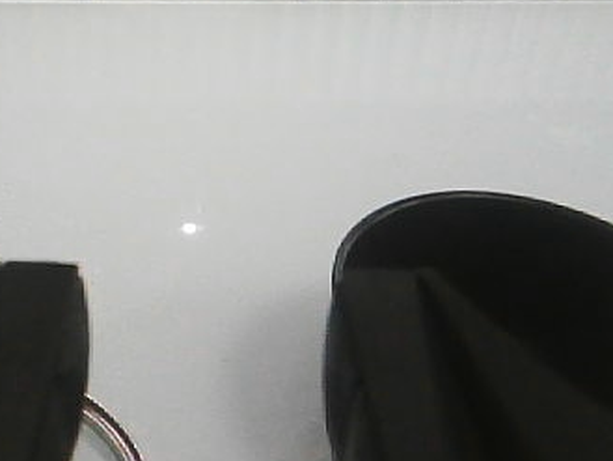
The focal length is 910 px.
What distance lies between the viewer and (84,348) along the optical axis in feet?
0.363

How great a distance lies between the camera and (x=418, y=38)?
33.66 inches

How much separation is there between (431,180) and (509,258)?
0.179 m

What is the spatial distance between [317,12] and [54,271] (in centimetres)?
81.0

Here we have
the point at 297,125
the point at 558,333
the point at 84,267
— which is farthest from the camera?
the point at 297,125

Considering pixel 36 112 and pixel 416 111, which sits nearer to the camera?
pixel 36 112

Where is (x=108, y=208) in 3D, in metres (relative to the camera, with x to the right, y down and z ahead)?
(-0.127, -0.014, 0.582)

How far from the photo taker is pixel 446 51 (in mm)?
838

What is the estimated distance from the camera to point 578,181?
0.675 m

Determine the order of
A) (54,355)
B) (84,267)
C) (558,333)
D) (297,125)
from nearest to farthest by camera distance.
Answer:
(54,355)
(558,333)
(84,267)
(297,125)

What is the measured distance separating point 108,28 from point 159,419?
462 mm

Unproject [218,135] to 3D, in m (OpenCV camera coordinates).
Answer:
(-0.064, -0.070, 0.671)

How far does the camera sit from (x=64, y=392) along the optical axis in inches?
3.87

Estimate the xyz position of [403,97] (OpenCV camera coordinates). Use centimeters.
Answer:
(8.0, -10.8, 75.4)

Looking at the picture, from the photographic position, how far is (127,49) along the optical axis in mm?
774

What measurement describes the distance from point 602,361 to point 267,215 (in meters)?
0.217

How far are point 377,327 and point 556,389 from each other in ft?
0.071

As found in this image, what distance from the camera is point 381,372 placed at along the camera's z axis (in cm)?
9.9

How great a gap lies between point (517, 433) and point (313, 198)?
0.534 m

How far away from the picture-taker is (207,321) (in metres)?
0.504

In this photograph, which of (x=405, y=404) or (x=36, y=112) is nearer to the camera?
(x=405, y=404)

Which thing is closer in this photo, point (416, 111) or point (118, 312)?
point (118, 312)

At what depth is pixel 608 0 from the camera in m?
0.981
